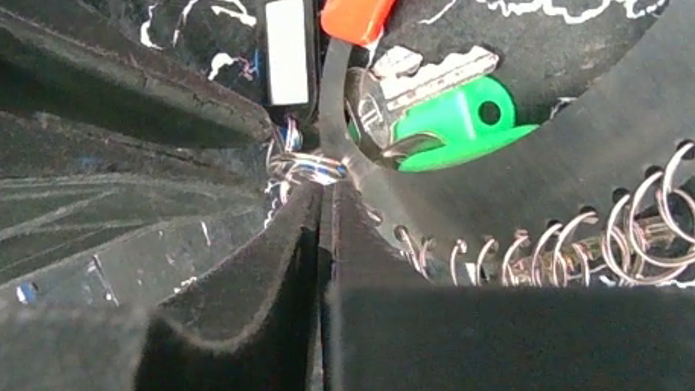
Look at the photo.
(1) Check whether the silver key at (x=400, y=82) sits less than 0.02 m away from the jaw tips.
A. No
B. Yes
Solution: A
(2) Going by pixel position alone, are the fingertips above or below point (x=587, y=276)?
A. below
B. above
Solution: B
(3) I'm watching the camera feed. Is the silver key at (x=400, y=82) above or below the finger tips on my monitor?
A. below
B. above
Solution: B
